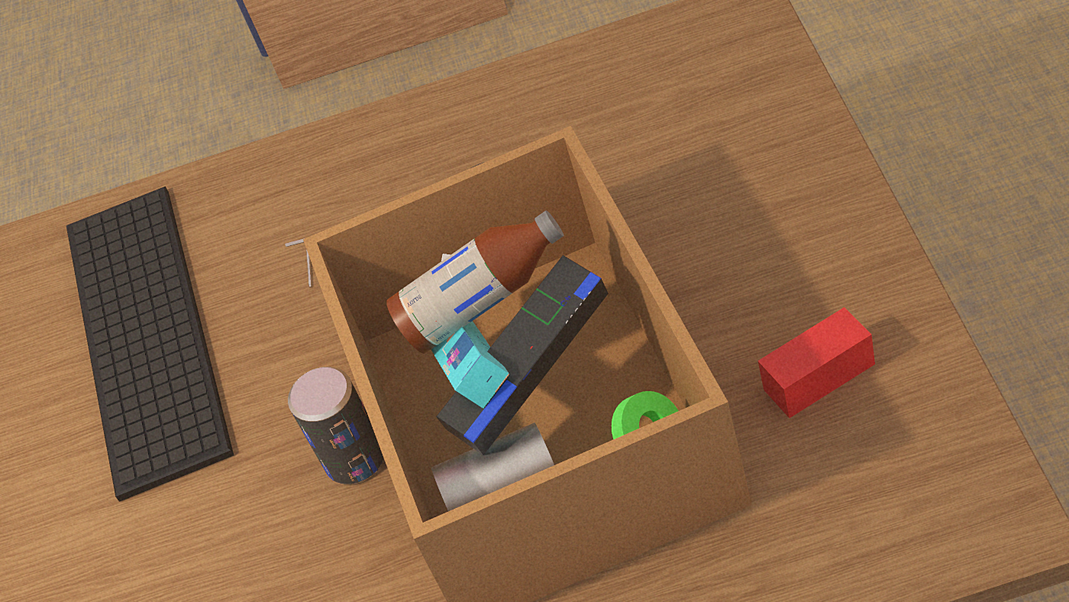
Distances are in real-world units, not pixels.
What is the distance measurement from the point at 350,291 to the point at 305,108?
1.411m

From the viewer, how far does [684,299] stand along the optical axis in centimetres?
178.9

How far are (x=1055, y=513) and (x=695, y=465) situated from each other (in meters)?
0.330

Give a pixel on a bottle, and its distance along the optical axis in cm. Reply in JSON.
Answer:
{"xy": [470, 281], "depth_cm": 160.7}

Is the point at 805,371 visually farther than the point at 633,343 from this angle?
No

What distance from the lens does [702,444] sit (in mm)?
1515

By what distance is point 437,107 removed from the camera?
2.066m

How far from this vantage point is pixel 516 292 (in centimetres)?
184.3

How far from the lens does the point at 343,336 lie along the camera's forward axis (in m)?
1.633

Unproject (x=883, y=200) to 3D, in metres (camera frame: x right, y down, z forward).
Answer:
(0.376, -0.108, 1.813)

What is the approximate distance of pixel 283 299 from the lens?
1.919 meters

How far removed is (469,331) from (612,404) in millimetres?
179

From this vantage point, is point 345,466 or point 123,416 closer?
point 345,466

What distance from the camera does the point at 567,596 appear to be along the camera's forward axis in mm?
1593

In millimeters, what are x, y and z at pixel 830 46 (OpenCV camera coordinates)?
(514, -443, 2930)

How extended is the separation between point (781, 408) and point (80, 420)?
0.776 meters

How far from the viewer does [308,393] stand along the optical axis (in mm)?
1661

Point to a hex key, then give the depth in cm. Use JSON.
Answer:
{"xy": [308, 260], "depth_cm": 194.4}

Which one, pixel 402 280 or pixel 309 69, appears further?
pixel 309 69
